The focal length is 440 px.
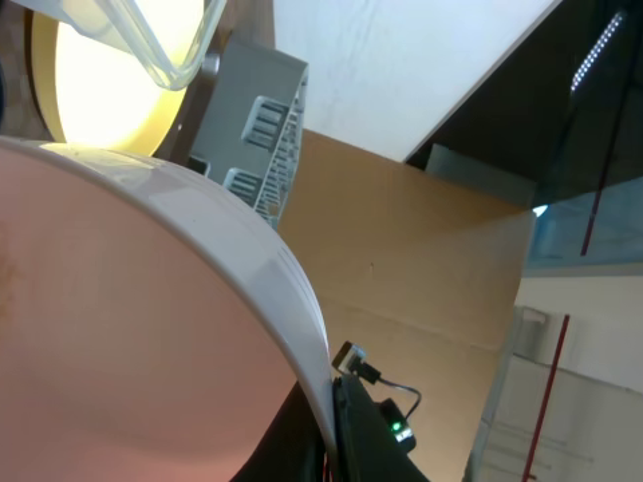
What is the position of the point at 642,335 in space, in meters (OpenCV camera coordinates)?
(1.592, 0.469, 2.128)

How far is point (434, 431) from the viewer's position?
114.8cm

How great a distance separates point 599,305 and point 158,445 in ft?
8.527

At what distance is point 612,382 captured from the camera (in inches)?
94.35

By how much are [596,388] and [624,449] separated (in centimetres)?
34.3

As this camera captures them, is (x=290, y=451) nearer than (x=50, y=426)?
Yes

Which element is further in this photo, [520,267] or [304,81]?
[520,267]

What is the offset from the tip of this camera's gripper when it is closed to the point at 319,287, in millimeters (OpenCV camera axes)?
(-5, 88, 1054)

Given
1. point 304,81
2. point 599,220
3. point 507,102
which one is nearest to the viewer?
point 304,81

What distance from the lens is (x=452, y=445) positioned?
1149 millimetres

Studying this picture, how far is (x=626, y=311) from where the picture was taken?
6.922ft

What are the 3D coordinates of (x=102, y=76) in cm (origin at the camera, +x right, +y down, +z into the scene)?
(-14.6, -10.9, 28.8)

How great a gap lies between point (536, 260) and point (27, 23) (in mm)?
2865

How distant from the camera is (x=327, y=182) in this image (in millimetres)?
1167

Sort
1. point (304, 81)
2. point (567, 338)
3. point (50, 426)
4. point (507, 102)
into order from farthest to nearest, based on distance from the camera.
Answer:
point (567, 338), point (507, 102), point (304, 81), point (50, 426)

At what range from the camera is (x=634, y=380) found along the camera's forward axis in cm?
226.7

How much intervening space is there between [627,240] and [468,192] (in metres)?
1.349

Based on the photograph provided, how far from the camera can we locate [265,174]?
1.698 ft

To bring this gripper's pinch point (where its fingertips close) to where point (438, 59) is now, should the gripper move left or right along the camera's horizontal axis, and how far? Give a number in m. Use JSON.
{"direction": "right", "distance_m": 0.192}

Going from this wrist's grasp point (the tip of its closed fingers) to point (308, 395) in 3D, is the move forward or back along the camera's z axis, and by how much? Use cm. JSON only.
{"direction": "back", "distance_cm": 2.6}

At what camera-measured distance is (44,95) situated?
0.764 feet

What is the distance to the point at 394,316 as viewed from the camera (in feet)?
3.799

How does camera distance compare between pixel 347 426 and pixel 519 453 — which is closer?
pixel 347 426

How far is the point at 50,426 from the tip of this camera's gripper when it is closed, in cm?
10.3

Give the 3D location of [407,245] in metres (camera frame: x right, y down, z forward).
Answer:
(0.232, 0.013, 1.170)

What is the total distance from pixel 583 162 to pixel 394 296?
573 millimetres

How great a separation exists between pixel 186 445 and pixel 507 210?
1201 millimetres
